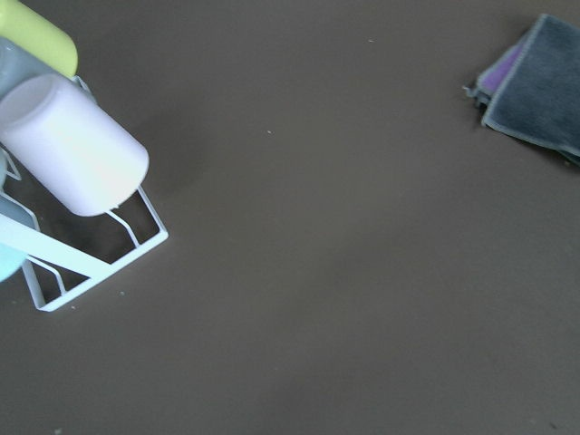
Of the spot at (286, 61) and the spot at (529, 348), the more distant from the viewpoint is the spot at (286, 61).
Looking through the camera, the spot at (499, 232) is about thirty-six centimetres away.
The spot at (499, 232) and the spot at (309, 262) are sixteen centimetres apart.
